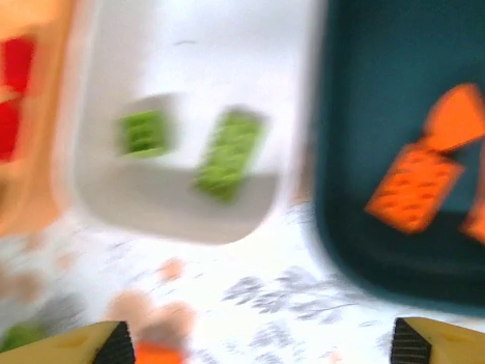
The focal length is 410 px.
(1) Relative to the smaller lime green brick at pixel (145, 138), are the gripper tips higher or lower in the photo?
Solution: lower
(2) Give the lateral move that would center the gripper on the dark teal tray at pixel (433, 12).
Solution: right 121 mm
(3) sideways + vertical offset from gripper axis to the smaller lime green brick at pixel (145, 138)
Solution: left 85 mm, then down 27 mm
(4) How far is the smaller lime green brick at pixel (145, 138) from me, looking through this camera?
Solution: 307 mm
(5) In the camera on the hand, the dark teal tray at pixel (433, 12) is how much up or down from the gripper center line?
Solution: up 62 mm
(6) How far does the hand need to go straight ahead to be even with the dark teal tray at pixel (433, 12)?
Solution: 228 mm
